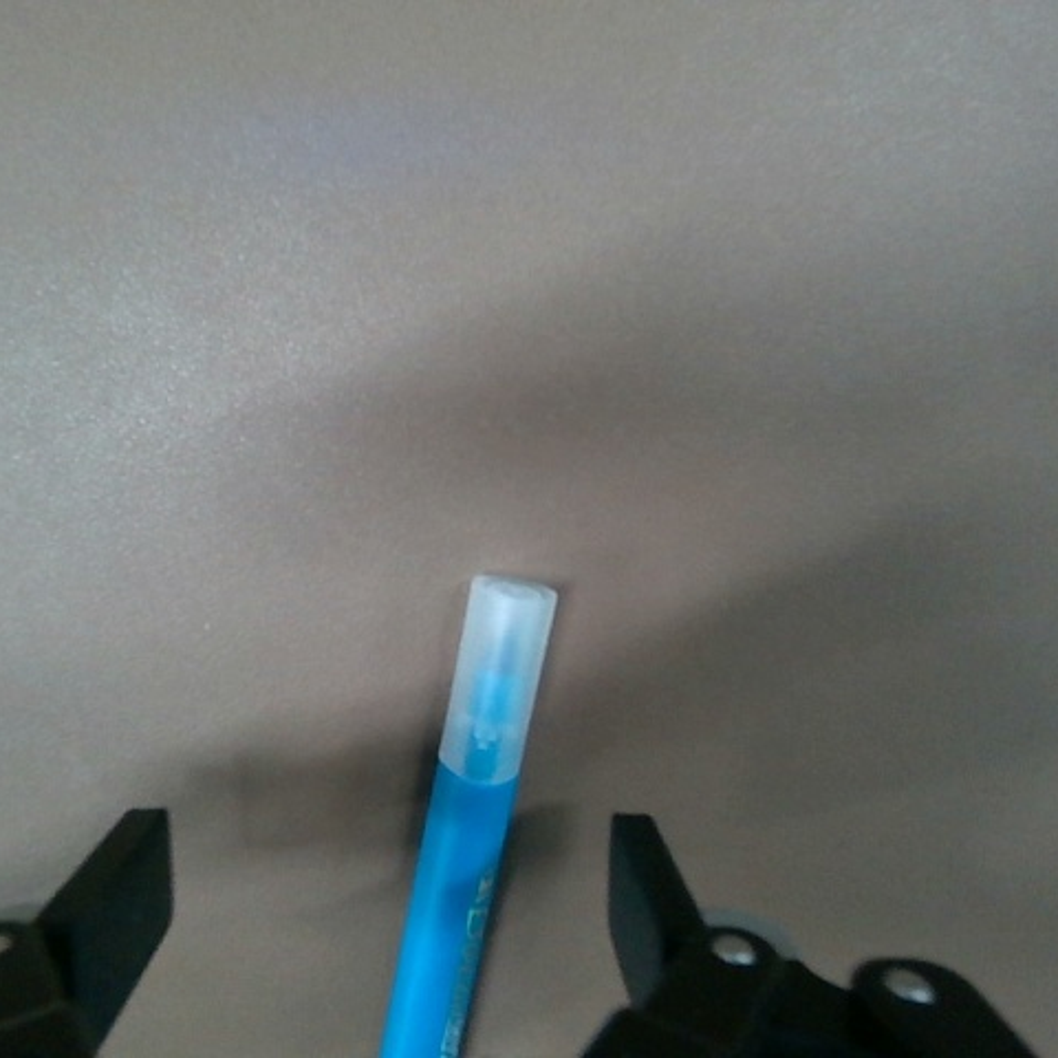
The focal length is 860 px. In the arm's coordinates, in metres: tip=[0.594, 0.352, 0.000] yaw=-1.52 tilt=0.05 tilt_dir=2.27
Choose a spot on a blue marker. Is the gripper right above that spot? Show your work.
Blue marker: at (479, 838)
Spot straight below the gripper: (401, 829)
Error right in the picture ≈ 0.016 m
Error up in the picture ≈ 0.005 m
Picture right, in the arm's axes = (cos(yaw), sin(yaw)) = (cos(-1.52), sin(-1.52)) = (0.051, -0.999)
Picture up, in the arm's axes = (-sin(yaw), cos(yaw)) = (0.999, 0.051)
Move = error right * picture right + error up * picture up = 0.016 * (0.051, -0.999) + 0.005 * (0.999, 0.051) = (0.006, -0.016) m
Target = tip + move = (0.594, 0.352) + (0.006, -0.016) = (0.600, 0.336) m
Length of the move = sqrt(0.006^2 + (-0.016)^2) = 0.017 m
Lined up (within 0.02 m)? 0.017 < 0.02, so yes
